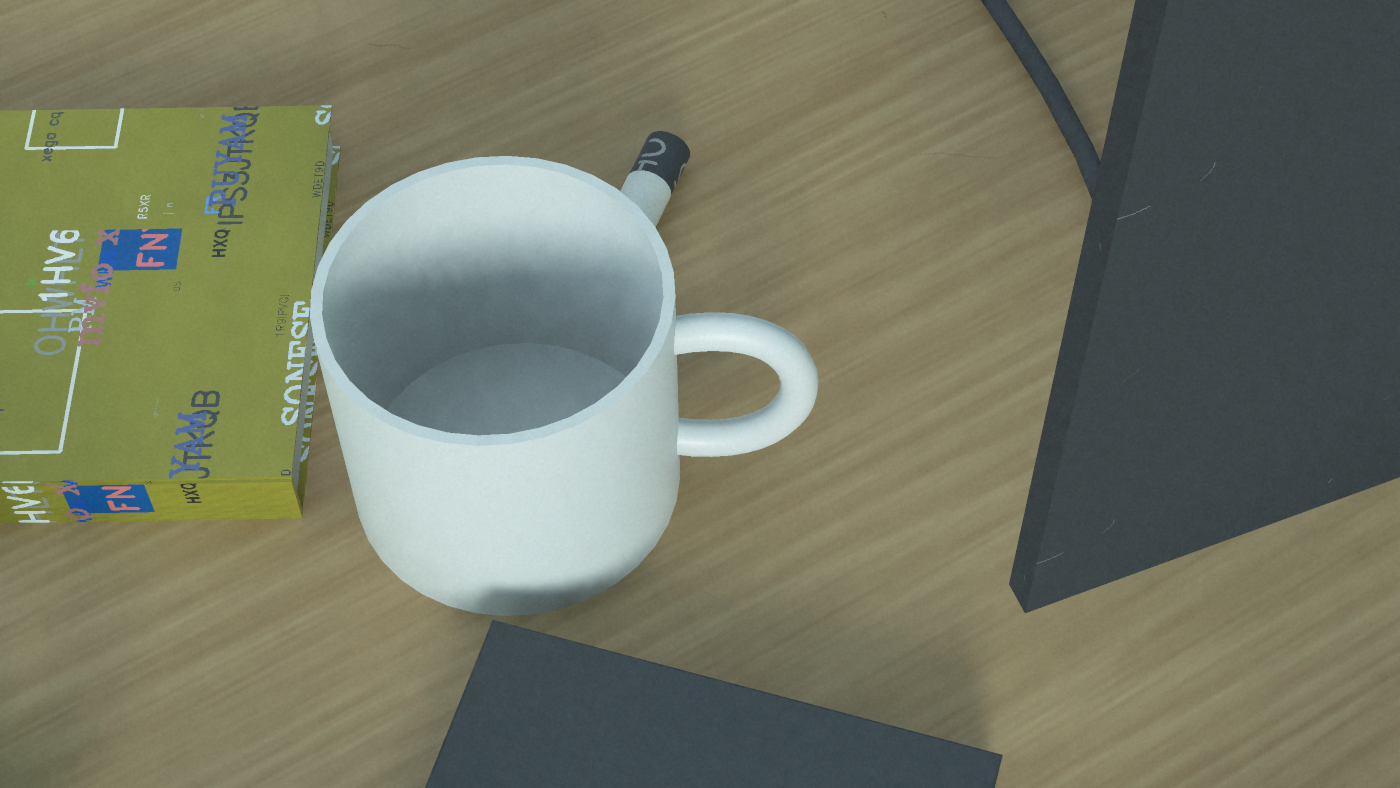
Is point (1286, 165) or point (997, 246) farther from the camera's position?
point (997, 246)

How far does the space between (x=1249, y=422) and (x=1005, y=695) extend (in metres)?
0.141

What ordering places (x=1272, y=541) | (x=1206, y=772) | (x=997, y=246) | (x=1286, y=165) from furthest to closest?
(x=997, y=246) > (x=1272, y=541) > (x=1206, y=772) > (x=1286, y=165)

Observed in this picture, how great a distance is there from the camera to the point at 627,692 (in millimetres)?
544

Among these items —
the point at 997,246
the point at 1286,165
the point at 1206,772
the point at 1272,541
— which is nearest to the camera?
the point at 1286,165

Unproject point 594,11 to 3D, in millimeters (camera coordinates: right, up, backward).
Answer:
(-34, 124, -711)

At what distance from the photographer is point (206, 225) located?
0.635 metres

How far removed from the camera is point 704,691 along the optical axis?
0.544 m

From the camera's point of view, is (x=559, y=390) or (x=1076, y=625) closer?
(x=1076, y=625)

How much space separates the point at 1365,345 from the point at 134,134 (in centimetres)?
37.7

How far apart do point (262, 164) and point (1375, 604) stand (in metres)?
0.340

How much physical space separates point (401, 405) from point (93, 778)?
13.2 centimetres

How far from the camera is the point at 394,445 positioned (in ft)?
1.726

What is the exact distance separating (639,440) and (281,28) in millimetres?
240

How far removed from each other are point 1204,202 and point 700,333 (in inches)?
7.51

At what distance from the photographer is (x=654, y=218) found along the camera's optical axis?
25.52 inches

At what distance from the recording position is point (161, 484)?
585mm

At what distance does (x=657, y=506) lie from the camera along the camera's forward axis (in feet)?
1.908

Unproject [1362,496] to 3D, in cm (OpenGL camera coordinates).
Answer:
(18.2, -2.8, -60.2)

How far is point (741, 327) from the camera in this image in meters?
0.547

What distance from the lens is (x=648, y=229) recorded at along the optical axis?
0.553 m

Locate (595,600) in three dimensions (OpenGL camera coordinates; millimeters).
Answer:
(-28, -55, -585)

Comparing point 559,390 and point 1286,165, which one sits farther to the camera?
point 559,390
